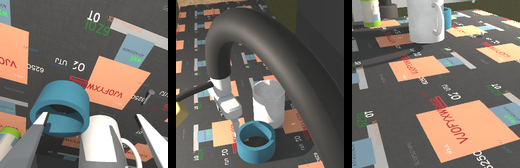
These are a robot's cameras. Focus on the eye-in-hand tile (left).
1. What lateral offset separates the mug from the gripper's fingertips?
I'd say 1.0 in right.
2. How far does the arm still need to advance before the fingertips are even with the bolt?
Approx. 2.4 in.
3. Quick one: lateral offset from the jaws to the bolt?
I'd say 4.0 in right.
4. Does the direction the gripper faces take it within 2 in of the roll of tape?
no
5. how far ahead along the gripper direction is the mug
Something like 0.4 in.
